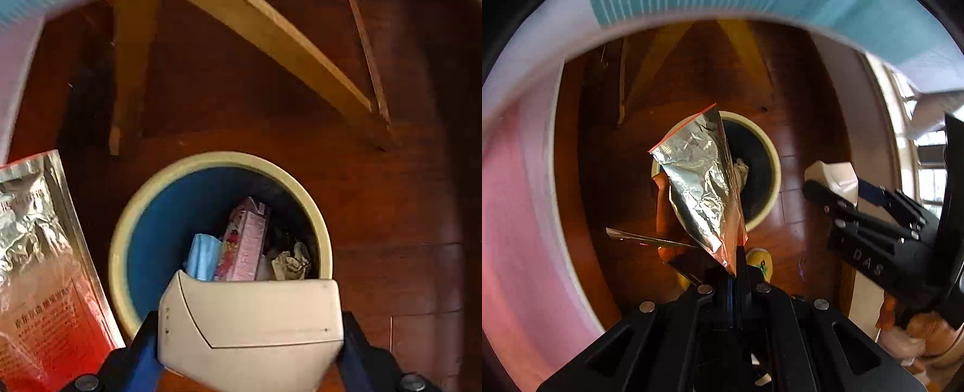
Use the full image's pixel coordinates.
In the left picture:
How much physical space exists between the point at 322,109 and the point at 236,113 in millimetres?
169

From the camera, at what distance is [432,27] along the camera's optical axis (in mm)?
627

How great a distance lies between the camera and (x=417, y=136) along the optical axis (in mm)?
572

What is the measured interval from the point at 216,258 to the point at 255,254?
5.3cm

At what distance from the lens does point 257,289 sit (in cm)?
11.1

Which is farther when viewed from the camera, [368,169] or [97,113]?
[97,113]

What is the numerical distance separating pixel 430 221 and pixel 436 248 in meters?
0.049

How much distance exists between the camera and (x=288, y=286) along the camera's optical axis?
11.1 centimetres

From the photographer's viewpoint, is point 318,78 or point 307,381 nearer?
point 307,381

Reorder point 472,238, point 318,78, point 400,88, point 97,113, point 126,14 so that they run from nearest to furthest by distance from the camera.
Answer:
point 126,14, point 318,78, point 472,238, point 400,88, point 97,113

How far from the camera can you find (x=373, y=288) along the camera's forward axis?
0.520 metres

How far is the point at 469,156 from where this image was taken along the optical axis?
0.539m

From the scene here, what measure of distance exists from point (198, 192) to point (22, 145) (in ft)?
1.026

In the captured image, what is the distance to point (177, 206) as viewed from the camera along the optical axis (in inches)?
16.41

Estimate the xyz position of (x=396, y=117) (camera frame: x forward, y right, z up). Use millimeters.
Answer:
(589, 297, 157)

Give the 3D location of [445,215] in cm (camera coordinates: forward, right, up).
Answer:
(52.5, 36.8, -2.9)

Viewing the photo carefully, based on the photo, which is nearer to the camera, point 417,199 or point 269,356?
point 269,356

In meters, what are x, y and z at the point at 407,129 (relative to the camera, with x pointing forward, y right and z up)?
(0.578, 0.316, 0.133)

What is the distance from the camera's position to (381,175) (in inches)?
22.35

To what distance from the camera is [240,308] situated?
4.20 inches

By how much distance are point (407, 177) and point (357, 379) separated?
0.552m

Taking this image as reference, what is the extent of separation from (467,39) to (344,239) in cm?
58.3

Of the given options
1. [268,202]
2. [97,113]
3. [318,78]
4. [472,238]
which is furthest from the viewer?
[97,113]
